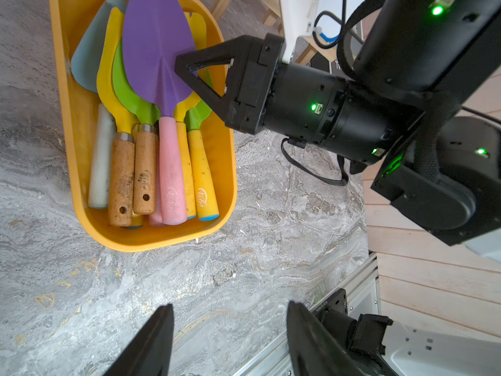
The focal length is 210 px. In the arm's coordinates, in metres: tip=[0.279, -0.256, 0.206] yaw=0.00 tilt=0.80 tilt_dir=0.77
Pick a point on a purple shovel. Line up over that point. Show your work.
Purple shovel: at (160, 59)
Where the gripper would land: (134, 245)
Gap right in the picture ~ 0.005 m
Gap up in the picture ~ 0.176 m
Picture right, in the arm's axes = (cos(yaw), sin(yaw)) = (cos(0.00), sin(0.00)) = (1.000, 0.000)
Picture up, in the arm's axes = (-sin(yaw), cos(yaw)) = (0.000, 1.000)
Move = gap right * picture right + gap up * picture up = 0.005 * (1.000, 0.000) + 0.176 * (0.000, 1.000) = (0.005, 0.176) m
Target = tip + move = (0.279, -0.256) + (0.005, 0.176) = (0.284, -0.080) m
Length of the move = sqrt(0.005**2 + 0.176**2) = 0.176 m
Lined up to begin with (within 0.02 m)? 0.176 >= 0.02, so no
